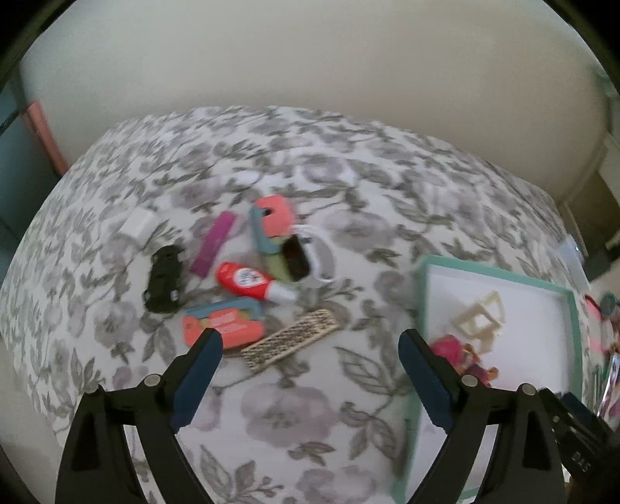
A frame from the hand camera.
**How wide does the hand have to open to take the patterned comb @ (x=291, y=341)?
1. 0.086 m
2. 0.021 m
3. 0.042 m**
2

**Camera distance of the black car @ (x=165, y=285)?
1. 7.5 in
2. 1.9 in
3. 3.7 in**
1

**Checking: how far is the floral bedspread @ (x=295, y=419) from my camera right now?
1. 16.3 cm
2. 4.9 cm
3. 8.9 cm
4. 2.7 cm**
1

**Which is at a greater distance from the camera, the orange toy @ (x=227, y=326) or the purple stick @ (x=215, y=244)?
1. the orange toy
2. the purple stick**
2

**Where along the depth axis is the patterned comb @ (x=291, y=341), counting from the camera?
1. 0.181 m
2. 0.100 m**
1

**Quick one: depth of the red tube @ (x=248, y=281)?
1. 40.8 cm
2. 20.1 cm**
2

